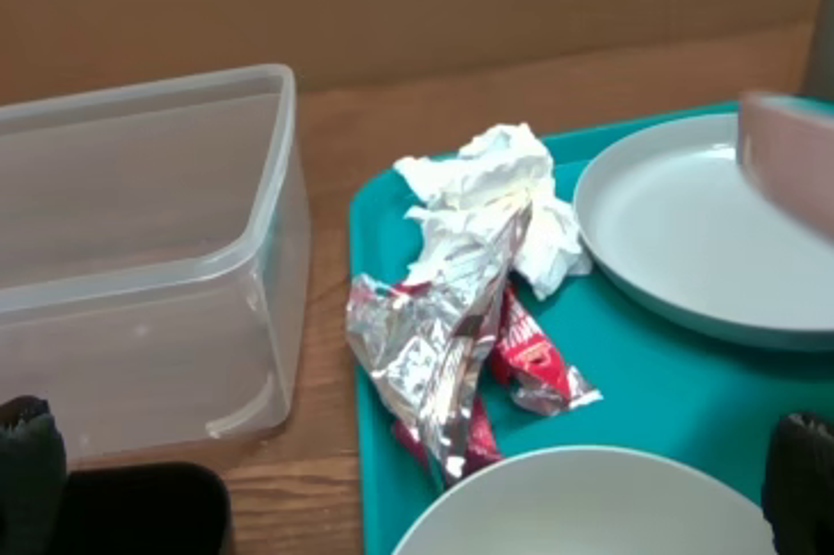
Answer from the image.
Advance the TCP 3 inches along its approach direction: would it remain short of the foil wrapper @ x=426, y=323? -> Yep
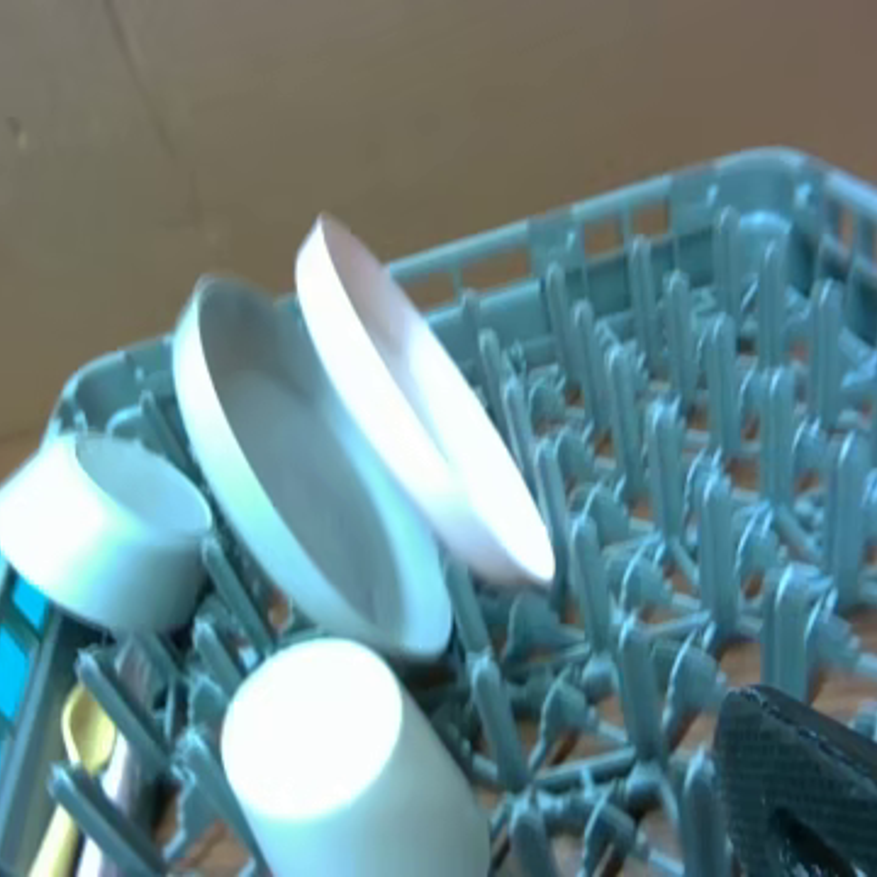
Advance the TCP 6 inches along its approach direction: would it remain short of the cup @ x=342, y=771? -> Nope
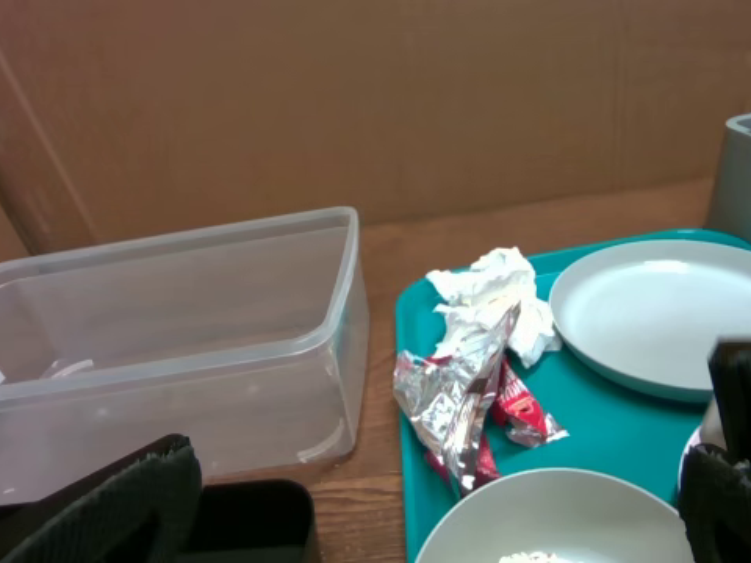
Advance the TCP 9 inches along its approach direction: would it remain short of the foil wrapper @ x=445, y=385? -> Nope
